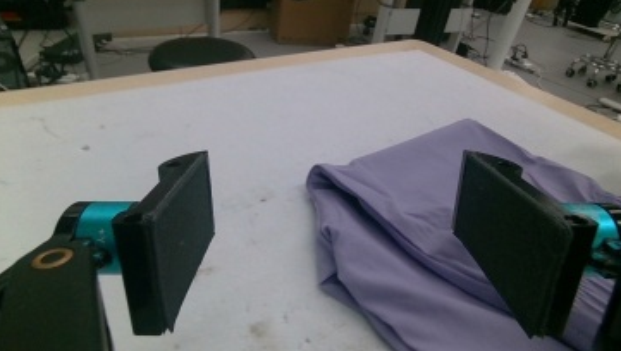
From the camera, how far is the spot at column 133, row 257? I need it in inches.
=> Estimated at 2.8 inches.
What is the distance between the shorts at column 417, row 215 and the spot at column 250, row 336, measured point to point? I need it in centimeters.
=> It comes to 12.9 centimeters.
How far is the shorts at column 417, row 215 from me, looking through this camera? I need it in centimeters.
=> It's about 24.8 centimeters away.
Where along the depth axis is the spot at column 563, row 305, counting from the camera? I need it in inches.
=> Estimated at 2.9 inches.
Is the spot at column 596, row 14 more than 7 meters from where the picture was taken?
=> no
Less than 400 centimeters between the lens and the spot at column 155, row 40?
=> yes
